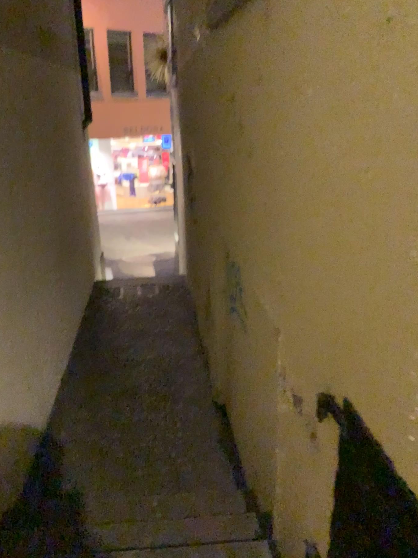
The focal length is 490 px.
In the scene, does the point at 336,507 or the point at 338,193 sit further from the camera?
the point at 336,507

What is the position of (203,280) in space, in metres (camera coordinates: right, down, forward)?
(-0.05, 0.02, 4.88)

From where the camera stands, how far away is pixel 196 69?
346 centimetres

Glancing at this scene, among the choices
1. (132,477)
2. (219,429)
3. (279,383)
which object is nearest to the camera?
(279,383)

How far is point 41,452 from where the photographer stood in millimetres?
3320

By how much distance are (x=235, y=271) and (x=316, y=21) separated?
167 cm

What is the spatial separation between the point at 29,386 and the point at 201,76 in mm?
2347

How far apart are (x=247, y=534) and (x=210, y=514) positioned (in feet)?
1.04

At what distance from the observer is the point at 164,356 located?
15.5 ft

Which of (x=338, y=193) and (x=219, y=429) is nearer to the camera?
(x=338, y=193)

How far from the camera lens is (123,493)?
2.80 metres

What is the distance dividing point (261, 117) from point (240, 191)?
505 millimetres

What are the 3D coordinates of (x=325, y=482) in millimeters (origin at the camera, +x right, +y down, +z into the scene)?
(320, 560, 1355)

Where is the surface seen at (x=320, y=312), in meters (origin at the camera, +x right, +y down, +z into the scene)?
(0.30, 0.09, 1.32)

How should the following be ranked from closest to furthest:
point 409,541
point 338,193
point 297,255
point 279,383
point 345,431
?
point 409,541, point 338,193, point 345,431, point 297,255, point 279,383

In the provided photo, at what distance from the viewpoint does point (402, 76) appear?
32.2 inches

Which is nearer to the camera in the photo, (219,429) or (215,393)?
(219,429)

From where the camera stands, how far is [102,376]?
170 inches

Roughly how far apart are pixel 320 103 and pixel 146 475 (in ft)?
8.44

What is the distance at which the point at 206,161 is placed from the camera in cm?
371

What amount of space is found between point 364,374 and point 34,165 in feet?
11.2

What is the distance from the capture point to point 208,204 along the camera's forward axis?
3786mm

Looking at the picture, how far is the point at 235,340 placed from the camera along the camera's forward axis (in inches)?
117
